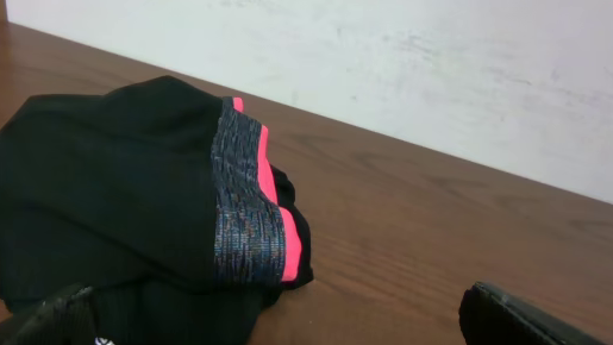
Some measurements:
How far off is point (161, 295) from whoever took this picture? 20.2 cm
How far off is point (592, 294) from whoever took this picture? 42.7 cm
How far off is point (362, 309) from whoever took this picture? 32.0 cm
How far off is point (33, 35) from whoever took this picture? 58.3 cm
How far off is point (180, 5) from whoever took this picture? 56.4 cm
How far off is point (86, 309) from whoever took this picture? 8.7 cm
